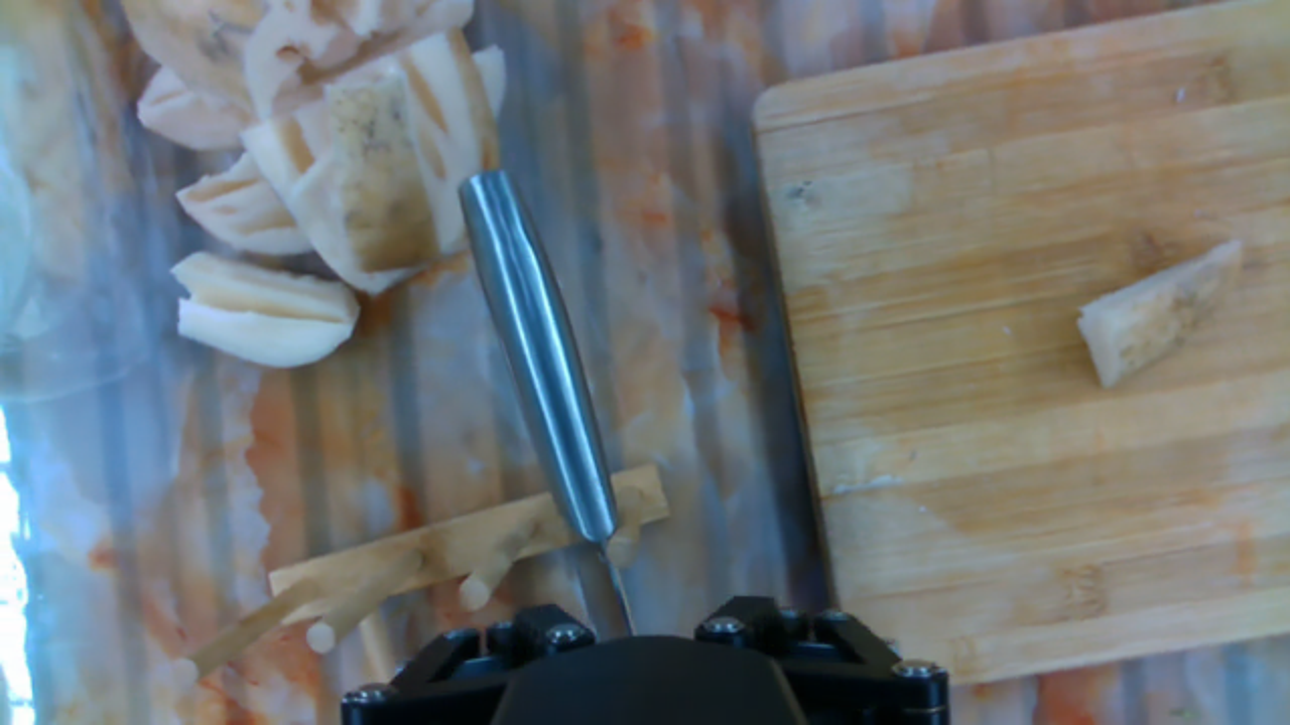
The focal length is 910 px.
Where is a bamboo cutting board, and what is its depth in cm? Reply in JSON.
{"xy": [1055, 512], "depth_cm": 34.5}
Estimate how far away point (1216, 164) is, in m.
0.342
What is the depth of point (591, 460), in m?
0.275
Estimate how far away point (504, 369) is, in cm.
36.8
